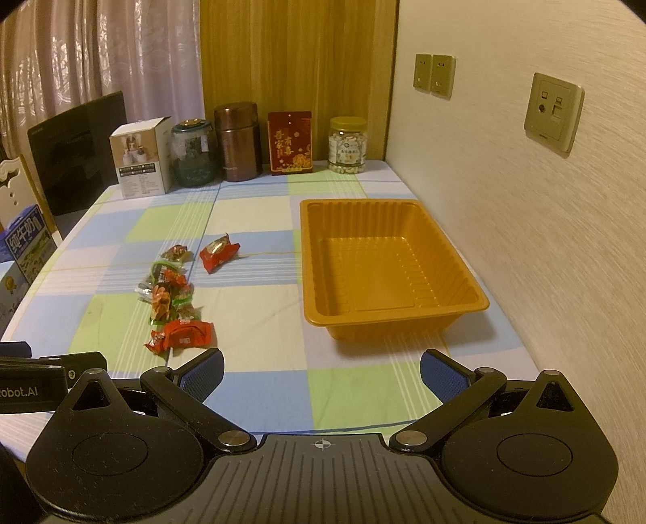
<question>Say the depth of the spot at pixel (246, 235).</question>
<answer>0.538 metres</answer>
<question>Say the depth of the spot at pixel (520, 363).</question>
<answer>0.328 metres</answer>
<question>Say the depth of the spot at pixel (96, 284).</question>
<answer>0.427 metres</answer>
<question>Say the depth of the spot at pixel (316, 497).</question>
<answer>0.042 metres</answer>
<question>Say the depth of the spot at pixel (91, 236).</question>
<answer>0.539 metres</answer>
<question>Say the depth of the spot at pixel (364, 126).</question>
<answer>0.688 metres</answer>
